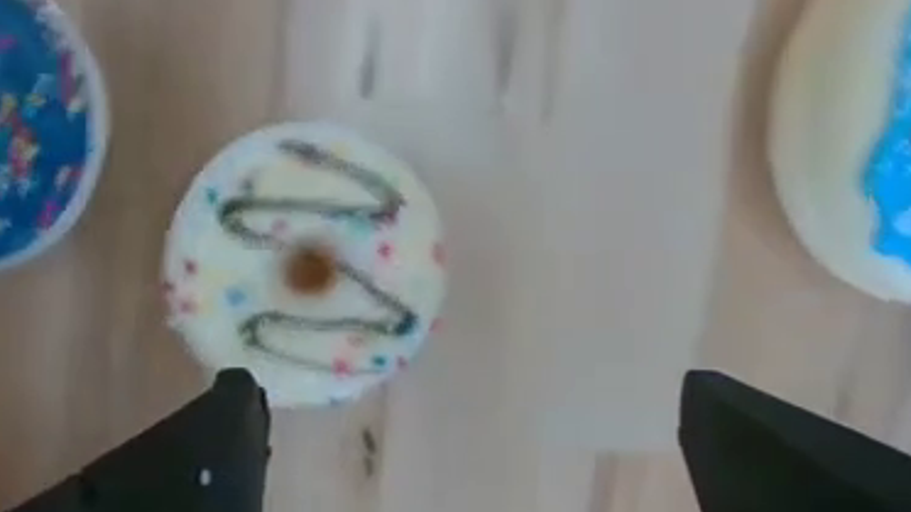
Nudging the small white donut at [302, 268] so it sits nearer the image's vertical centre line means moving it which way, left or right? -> Right
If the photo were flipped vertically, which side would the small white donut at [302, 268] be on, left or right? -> Left
